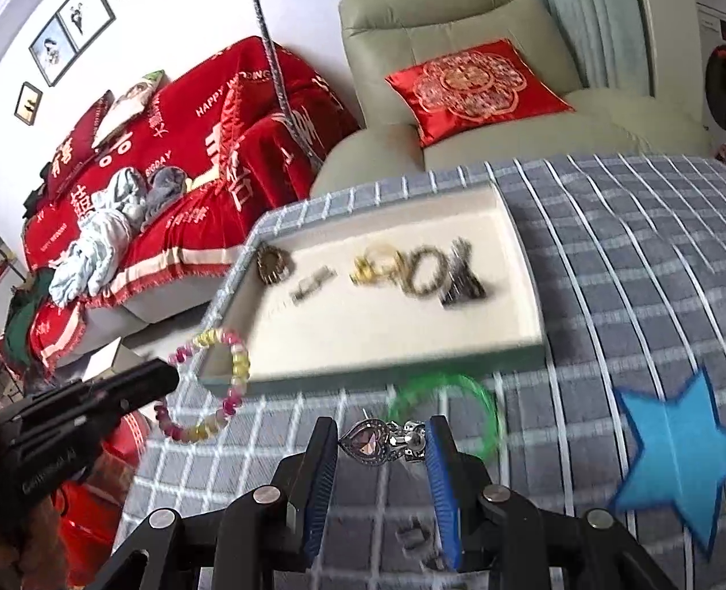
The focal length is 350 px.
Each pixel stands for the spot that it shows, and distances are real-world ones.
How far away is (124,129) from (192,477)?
183.8 centimetres

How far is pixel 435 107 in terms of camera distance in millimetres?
818

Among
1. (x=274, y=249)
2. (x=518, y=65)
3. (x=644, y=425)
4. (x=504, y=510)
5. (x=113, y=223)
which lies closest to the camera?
(x=504, y=510)

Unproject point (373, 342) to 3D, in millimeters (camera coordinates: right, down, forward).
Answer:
(8, 38, 288)

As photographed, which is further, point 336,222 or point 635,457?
point 336,222

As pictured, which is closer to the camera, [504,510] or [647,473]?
[504,510]

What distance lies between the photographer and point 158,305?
4.157 ft

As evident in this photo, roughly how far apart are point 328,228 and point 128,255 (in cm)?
114.8

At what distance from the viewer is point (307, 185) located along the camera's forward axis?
90.2 cm

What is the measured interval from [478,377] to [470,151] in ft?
2.008

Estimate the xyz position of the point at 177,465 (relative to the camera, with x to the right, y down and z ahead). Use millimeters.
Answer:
(-181, 156, 275)

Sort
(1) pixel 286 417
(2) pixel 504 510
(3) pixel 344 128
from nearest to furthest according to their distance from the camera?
(2) pixel 504 510, (1) pixel 286 417, (3) pixel 344 128

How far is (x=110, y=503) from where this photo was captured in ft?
1.459

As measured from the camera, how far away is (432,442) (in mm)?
98

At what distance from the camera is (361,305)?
12.70 inches

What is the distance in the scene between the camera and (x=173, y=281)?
1.137 meters

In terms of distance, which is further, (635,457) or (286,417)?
(286,417)

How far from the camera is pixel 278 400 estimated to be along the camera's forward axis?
0.284m

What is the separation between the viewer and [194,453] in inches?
10.93

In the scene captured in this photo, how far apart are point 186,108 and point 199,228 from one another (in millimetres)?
766

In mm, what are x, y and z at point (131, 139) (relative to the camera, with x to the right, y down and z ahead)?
(-1162, -824, 1378)

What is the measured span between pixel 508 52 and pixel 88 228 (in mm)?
1676

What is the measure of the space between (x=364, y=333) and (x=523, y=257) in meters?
0.145
